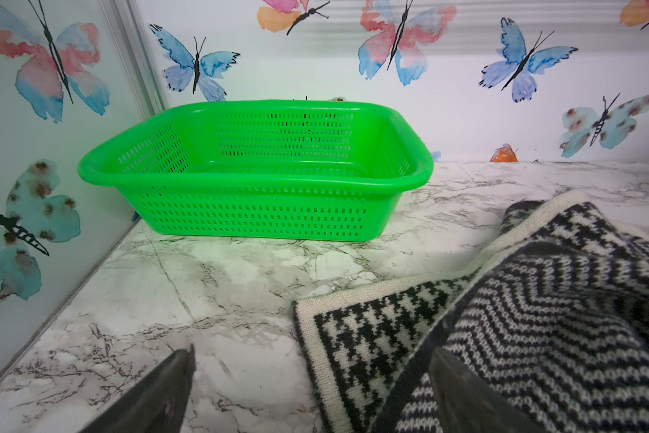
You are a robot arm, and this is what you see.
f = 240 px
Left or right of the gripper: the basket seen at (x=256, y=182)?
left
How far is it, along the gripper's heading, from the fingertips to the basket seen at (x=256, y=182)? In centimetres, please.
14.7
